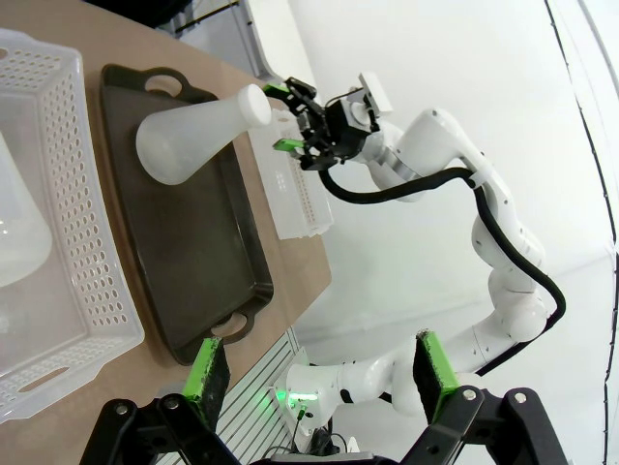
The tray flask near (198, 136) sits 395 millimetres from the camera.
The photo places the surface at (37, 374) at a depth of 211 millimetres.
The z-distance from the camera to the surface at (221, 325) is 497 millimetres.
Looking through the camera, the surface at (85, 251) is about 278 millimetres away.
